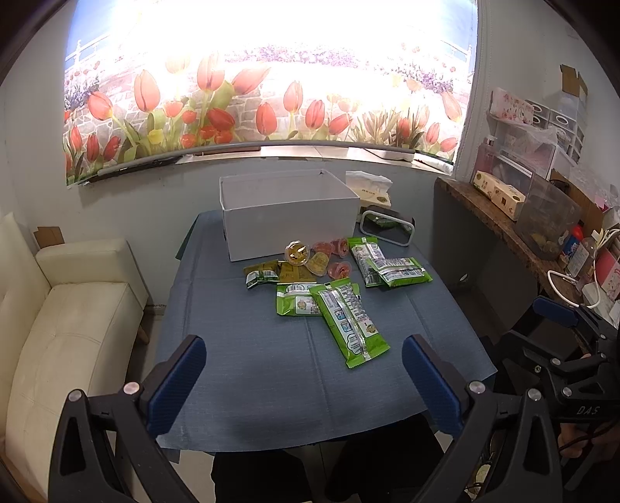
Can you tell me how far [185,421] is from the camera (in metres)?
0.238

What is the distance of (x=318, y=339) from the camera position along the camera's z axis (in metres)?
0.362

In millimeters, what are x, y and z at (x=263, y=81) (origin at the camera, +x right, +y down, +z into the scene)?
(-117, -510, 500)

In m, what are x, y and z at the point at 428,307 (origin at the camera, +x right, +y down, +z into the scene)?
(0.242, 0.080, 0.425)

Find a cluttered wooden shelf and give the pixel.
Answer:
(515, 228)

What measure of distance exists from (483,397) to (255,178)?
62.5 centimetres

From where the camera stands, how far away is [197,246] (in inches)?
20.47

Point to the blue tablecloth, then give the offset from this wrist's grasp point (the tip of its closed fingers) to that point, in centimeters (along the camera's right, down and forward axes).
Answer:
(271,379), offset (-4.8, 12.3, 17.5)

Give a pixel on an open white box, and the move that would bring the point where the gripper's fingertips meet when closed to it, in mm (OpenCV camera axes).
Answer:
(291,217), offset (-30, -132, 333)

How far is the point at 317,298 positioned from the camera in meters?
0.393

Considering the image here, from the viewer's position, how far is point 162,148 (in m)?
0.546

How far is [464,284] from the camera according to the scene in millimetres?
1282

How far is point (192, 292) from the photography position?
41.2 cm

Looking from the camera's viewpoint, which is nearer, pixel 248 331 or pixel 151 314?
pixel 248 331

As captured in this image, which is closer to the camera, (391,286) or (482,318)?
(391,286)

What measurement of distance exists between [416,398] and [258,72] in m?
0.804

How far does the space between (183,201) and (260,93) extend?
17.12 inches

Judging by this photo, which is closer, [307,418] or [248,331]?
[307,418]

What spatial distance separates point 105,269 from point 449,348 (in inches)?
43.90

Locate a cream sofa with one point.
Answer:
(70, 317)

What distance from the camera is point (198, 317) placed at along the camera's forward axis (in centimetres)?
37.0
